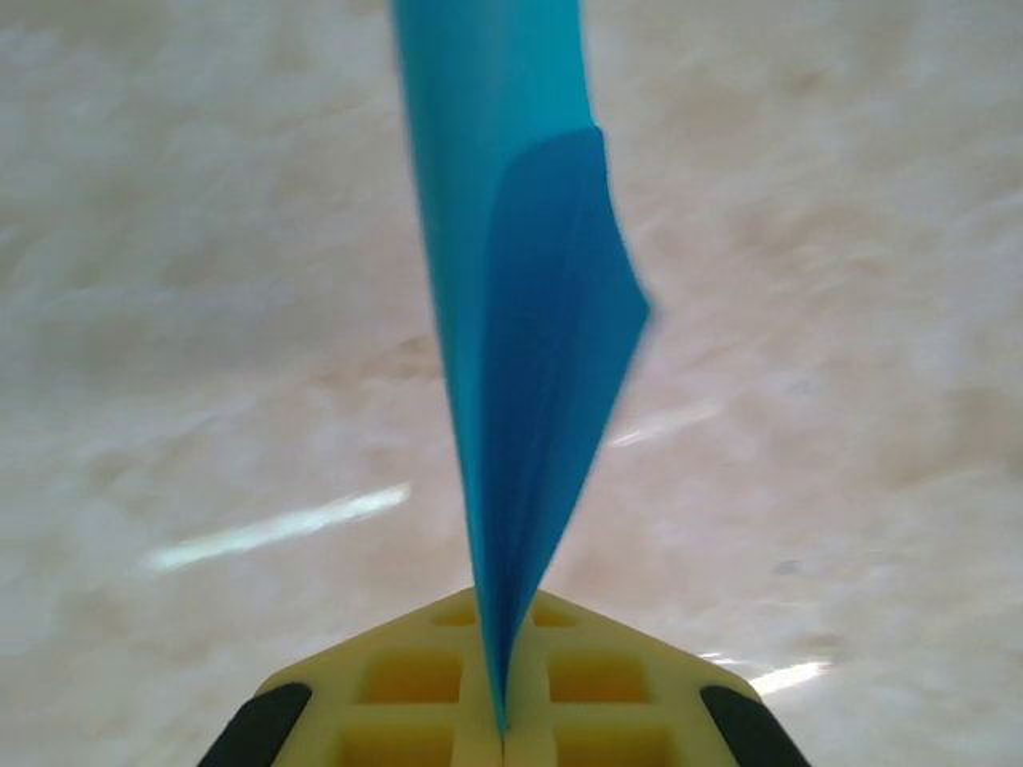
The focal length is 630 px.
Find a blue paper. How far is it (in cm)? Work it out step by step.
Pixel: (496, 203)
Endpoints: (445, 368), (638, 339)
Size in the image = √((638 - 445)² + (368 - 339)²) = 195 px
True size ≈ 8.7 cm
Distance = focal length × true size / size in the image = 630 × 8.7 / 195 = 28.1 cm
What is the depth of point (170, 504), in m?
0.252
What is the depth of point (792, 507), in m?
0.280
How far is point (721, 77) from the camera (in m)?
0.300
